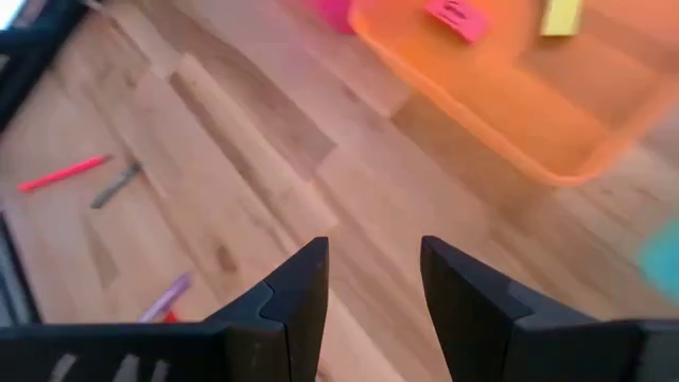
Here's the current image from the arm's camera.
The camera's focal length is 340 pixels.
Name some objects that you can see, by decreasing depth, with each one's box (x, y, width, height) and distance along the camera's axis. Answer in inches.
1. red object: [17, 155, 93, 38], 16.9 in
2. dark gray pen: [90, 162, 52, 47], 15.6 in
3. purple marker: [138, 273, 53, 50], 13.5 in
4. orange plastic tray: [351, 0, 328, 186], 9.4 in

